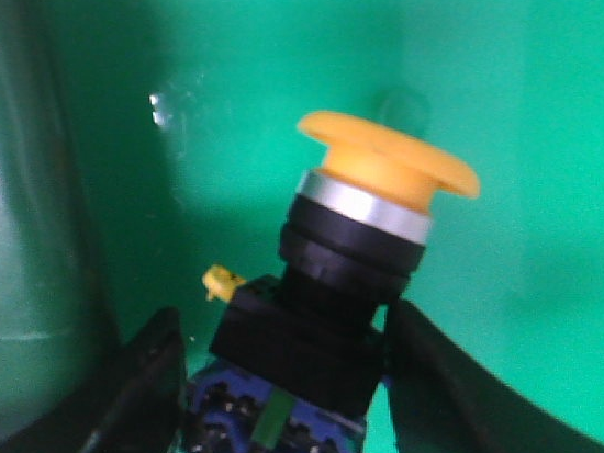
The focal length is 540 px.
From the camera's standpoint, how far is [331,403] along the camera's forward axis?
9.9 cm

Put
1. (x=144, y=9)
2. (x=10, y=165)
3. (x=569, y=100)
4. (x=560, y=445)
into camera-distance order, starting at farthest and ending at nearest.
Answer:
(x=569, y=100) → (x=144, y=9) → (x=10, y=165) → (x=560, y=445)

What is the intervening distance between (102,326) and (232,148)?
0.234 feet

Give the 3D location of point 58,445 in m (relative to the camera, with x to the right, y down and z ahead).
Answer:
(-0.030, 0.027, 0.067)

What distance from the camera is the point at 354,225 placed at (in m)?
0.100

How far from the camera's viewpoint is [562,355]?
7.67 inches

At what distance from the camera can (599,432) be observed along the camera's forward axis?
0.673ft

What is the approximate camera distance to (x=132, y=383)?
0.083 m

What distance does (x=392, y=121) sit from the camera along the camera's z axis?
0.547ft

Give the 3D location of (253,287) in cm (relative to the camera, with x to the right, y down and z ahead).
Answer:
(-1.0, 1.2, 10.7)

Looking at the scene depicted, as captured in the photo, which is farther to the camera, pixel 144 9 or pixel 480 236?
pixel 480 236

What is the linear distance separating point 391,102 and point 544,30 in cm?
5.1

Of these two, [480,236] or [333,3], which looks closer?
[333,3]

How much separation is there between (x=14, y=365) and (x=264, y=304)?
4.7cm

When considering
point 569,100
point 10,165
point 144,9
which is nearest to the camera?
point 10,165

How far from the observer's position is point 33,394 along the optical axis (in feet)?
0.331

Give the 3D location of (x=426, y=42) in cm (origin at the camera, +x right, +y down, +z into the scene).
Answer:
(3.7, -5.6, 16.3)

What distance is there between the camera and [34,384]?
0.330 feet

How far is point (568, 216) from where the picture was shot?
0.182 metres

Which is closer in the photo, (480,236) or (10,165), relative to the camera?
(10,165)

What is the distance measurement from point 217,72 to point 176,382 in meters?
0.088

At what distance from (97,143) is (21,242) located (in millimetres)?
65

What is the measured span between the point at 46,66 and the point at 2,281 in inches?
1.52
